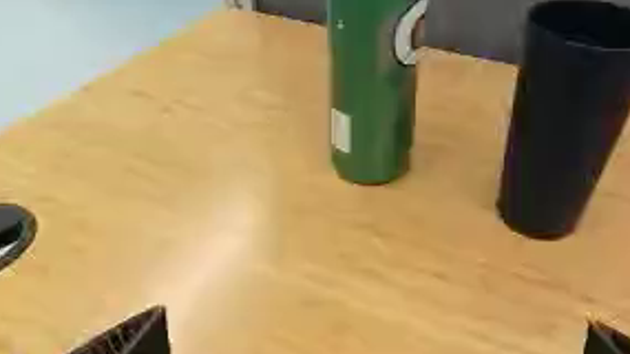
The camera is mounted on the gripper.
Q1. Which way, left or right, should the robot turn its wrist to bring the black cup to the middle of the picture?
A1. Right.

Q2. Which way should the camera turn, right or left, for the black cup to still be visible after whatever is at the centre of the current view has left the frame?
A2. Right.

